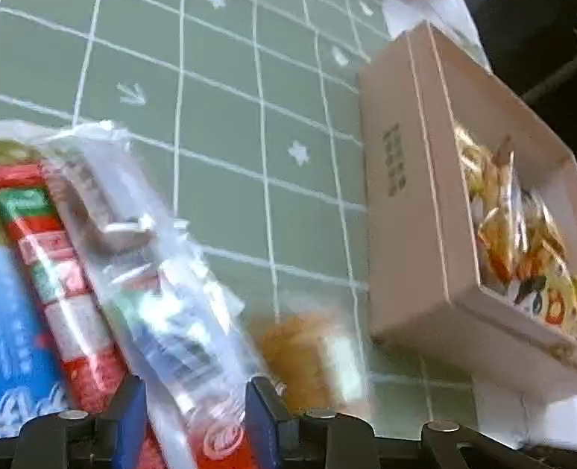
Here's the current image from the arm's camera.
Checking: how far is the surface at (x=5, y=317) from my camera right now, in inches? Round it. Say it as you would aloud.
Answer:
Six inches
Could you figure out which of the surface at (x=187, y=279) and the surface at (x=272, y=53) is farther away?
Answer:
The surface at (x=272, y=53)
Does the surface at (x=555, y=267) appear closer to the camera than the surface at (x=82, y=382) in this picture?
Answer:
Nope
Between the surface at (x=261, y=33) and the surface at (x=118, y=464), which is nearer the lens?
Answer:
The surface at (x=118, y=464)
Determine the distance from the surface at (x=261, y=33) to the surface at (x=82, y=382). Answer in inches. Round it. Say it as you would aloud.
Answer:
Ten inches
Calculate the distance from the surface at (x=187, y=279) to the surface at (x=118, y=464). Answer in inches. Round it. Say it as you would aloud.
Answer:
Four inches
